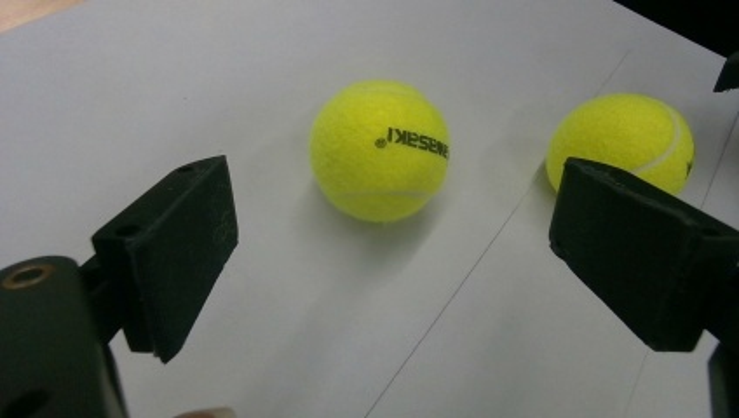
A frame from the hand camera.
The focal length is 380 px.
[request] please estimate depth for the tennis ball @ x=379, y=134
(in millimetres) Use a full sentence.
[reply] Measured from the camera, the tennis ball @ x=379, y=134 is 151 millimetres away.
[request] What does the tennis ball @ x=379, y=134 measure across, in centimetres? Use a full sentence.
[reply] Measured across, the tennis ball @ x=379, y=134 comes to 6.1 centimetres.
